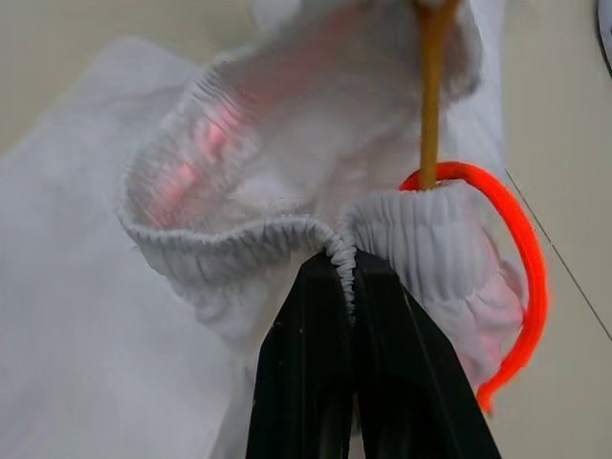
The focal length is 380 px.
Measured in 3D, the distance from the spot at (x=93, y=344) to the elastic waistband @ (x=239, y=235) is 11.3 cm.
The distance from the camera to the elastic waistband @ (x=239, y=235) is 8.8 cm.
From where the picture was taken, the spot at (x=115, y=342) is about 16.1 cm away.
Comparing the spot at (x=80, y=282) with the spot at (x=464, y=305), the object at greater depth is the spot at (x=80, y=282).
